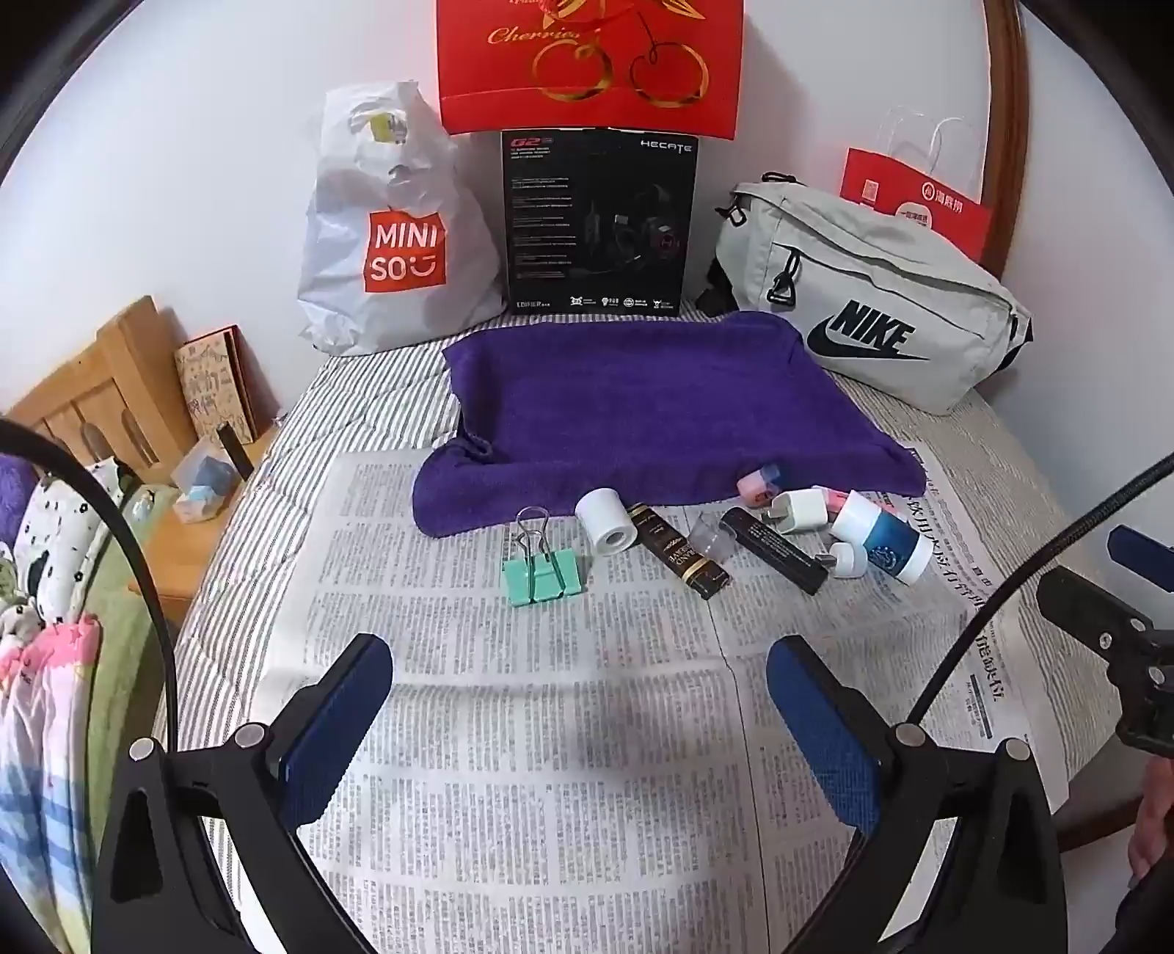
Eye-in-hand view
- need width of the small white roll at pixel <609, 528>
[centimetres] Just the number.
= 2.7
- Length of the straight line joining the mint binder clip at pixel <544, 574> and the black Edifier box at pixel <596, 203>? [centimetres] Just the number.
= 40.2
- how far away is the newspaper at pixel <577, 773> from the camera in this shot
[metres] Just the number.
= 0.183
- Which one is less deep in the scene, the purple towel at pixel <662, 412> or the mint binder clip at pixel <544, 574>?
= mint binder clip
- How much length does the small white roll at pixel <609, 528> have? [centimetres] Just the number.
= 4.1
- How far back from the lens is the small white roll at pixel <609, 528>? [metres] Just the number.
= 0.263
